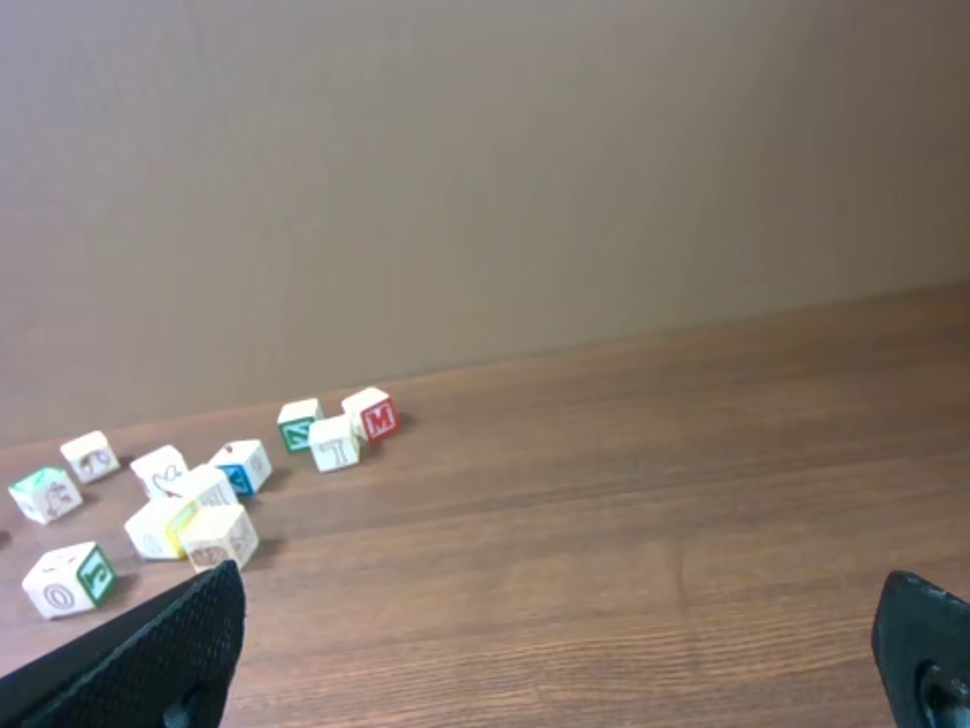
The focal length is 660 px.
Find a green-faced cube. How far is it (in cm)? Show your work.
Pixel: (47, 496)
Edges: (33, 473), (58, 517)
Size in pixels = √((58 − 33)² + (517 − 473)²) = 51 px
Real size ≈ 4.0 cm
Distance = focal length × real size / size in pixels = 660 × 4.0 / 51 = 51.8 cm
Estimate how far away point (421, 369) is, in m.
0.643
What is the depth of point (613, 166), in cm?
57.1
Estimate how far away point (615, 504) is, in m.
0.414
